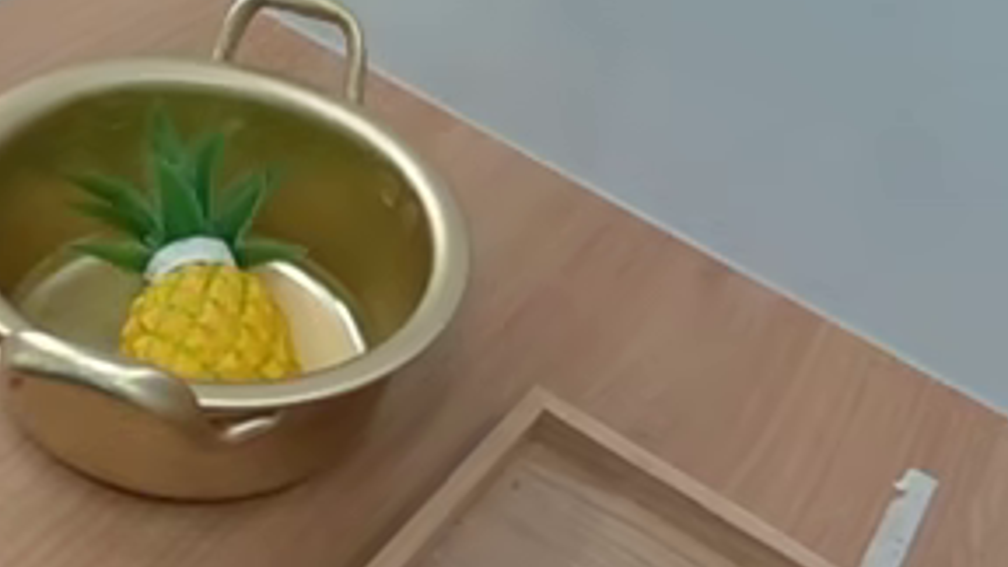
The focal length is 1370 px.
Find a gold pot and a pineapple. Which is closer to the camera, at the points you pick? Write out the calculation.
Gold pot: pixel (372, 292), depth ≈ 47.7 cm
Pineapple: pixel (204, 320), depth ≈ 40.5 cm
Comparison: 40.5 < 47.7
Closer to the camera: pineapple
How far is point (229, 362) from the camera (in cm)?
39.7
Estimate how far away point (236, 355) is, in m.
0.400
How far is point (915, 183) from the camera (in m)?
0.511
